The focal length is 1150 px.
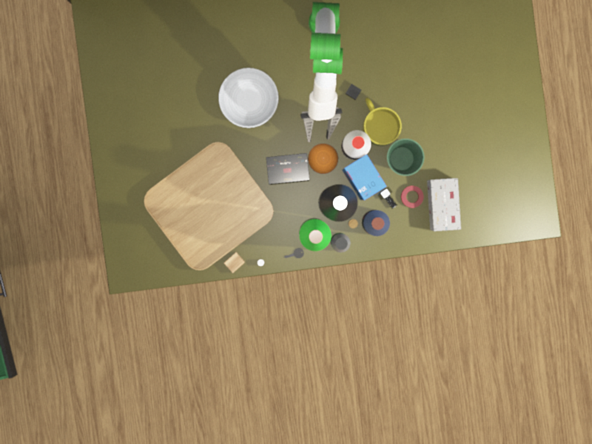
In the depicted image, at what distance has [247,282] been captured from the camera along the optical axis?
3735mm

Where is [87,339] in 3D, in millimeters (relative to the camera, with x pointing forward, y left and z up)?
(3739, 678, -382)

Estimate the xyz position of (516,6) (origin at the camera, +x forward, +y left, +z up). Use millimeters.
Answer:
(2905, -556, 545)

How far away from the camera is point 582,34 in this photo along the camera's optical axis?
3717mm

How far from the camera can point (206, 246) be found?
291.5 cm

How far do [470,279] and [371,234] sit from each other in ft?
3.29

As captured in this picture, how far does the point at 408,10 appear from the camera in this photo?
2905 millimetres

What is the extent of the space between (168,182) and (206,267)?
23.6 centimetres

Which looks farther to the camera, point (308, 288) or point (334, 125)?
point (308, 288)

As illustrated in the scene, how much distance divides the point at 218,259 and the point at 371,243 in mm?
390

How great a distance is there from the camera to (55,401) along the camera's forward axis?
147.38 inches

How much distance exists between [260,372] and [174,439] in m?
0.36

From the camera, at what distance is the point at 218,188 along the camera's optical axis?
2.91 meters

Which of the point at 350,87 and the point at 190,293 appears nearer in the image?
the point at 350,87

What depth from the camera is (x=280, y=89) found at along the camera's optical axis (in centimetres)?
291.0

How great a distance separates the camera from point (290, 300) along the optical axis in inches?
147.08

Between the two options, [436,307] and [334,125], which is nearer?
[334,125]
